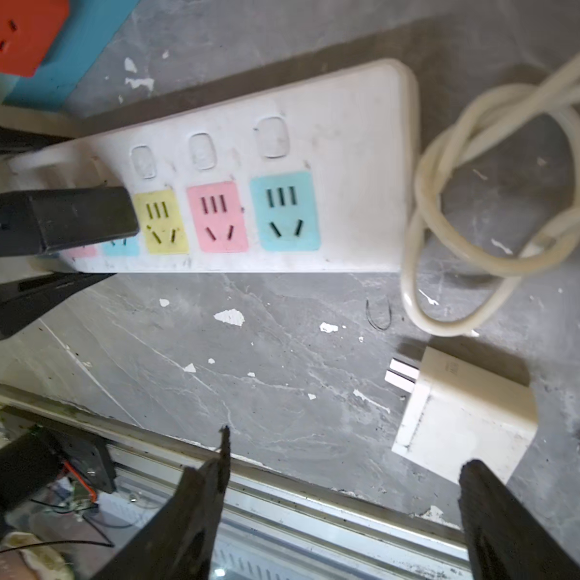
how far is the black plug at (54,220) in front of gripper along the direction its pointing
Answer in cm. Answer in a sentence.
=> Measured along the approach axis, the fingertips are short of the black plug at (54,220) by 9.0 cm.
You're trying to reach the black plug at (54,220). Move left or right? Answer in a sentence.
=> The lateral correction needed for the black plug at (54,220) is to the left.
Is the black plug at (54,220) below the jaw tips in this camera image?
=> No.
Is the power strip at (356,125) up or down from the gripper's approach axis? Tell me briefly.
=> Shift up.
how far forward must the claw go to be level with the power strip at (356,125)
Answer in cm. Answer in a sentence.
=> The approach-axis offset between the TCP and the power strip at (356,125) is 8.2 cm.
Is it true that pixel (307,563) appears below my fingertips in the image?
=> Yes.
